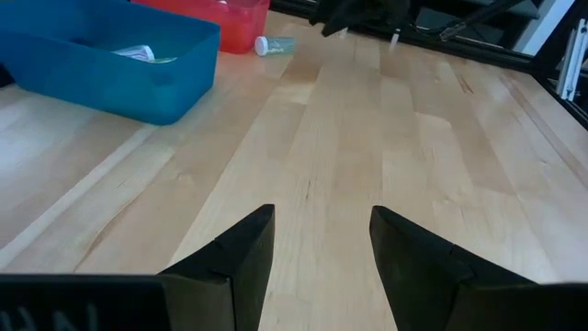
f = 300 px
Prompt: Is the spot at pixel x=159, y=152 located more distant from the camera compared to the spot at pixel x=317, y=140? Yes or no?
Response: no

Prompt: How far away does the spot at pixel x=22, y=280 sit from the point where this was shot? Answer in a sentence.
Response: The camera is 35 mm from the spot at pixel x=22, y=280.

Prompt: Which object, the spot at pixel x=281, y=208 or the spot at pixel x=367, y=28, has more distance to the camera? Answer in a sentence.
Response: That's the spot at pixel x=367, y=28.

